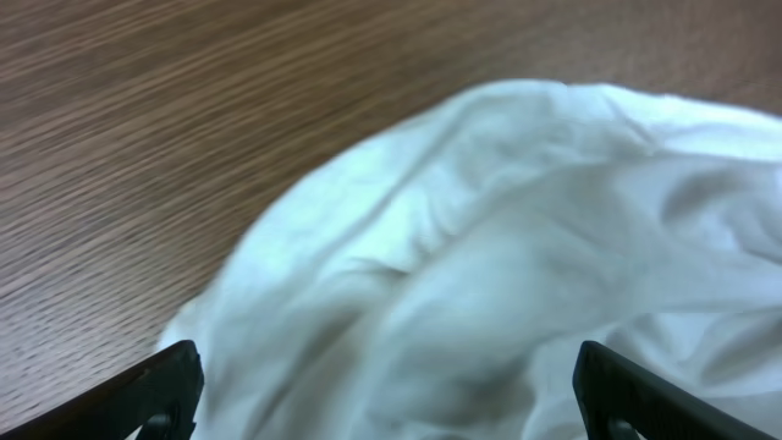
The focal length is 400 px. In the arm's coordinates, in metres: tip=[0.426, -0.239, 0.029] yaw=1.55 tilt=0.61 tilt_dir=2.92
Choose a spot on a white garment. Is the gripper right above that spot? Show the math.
White garment: at (552, 218)
Where the gripper would land: (373, 339)
Gap right in the image ≈ 0.064 m
Gap up in the image ≈ 0.042 m
Image right, in the arm's axes = (cos(yaw), sin(yaw)) = (cos(1.55), sin(1.55)) = (0.021, 1.000)
Image up, in the arm's axes = (-sin(yaw), cos(yaw)) = (-1.000, 0.021)
Move = gap right × image right + gap up × image up = 0.064 × (0.021, 1.000) + 0.042 × (-1.000, 0.021) = (-0.041, 0.065) m
Goal = tip + move = (0.426, -0.239) + (-0.041, 0.065) = (0.385, -0.174) m
Distance to move = √((-0.041)² + 0.065²) = 0.077 m
Lined up (within 0.02 m)? 0.077 ≥ 0.02, so no
